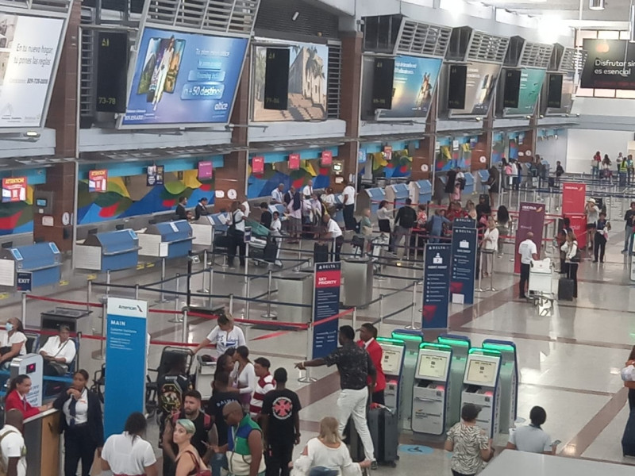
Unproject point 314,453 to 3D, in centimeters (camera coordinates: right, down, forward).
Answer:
(-2, 158, 813)

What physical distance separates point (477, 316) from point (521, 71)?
29503 mm

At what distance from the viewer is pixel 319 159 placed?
110 ft

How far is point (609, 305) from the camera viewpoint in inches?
803

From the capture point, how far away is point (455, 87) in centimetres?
3950

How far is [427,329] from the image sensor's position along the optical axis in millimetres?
17453

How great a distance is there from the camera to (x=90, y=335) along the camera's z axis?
13.2 metres

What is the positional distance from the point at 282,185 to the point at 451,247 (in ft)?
36.2

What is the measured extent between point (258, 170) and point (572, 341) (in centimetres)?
1301

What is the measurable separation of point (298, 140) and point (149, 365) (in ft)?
55.2

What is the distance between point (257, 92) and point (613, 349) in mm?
13330

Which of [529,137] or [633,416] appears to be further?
[529,137]

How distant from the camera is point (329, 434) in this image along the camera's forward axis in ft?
26.7

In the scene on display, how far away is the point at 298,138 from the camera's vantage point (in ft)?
99.8

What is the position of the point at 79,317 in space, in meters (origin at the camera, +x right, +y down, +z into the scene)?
(-2.84, 0.95, 13.23)

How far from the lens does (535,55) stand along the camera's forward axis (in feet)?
160

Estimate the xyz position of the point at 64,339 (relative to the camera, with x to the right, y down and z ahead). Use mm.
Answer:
(-2757, 1104, 12070)

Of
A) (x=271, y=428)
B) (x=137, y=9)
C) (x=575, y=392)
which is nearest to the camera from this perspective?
(x=271, y=428)

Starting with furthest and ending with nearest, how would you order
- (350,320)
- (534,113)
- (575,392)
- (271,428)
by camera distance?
(534,113) > (350,320) > (575,392) > (271,428)

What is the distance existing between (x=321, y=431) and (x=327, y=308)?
6.64m

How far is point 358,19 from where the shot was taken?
106ft

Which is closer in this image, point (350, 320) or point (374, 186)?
point (350, 320)

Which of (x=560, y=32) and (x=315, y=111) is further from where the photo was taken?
(x=560, y=32)
